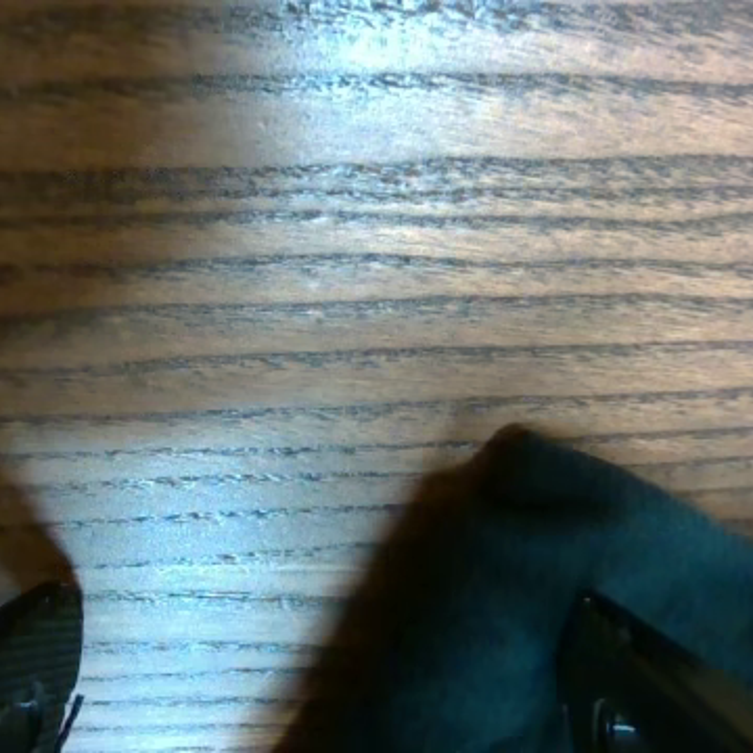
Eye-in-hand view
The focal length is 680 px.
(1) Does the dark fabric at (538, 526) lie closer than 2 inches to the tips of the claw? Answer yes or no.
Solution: yes
